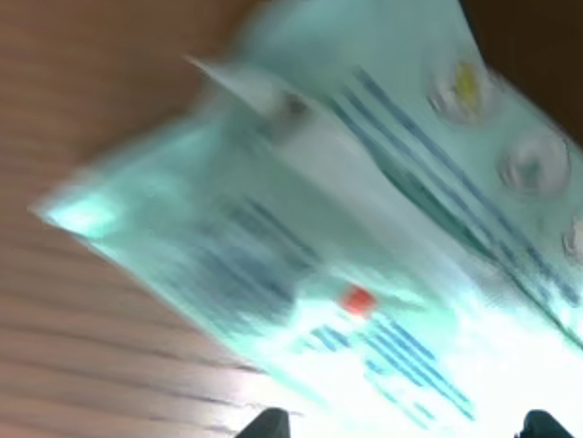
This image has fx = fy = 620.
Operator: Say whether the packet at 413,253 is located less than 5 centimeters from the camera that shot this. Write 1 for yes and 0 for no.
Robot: 0
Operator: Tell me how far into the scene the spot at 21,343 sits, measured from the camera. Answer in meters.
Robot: Around 0.141 meters.
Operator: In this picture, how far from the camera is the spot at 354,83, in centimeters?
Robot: Around 10.6 centimeters.
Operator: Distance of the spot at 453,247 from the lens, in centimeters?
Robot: Around 10.7 centimeters.
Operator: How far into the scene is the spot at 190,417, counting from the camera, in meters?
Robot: Around 0.142 meters.
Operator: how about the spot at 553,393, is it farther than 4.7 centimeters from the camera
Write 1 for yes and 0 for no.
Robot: 1
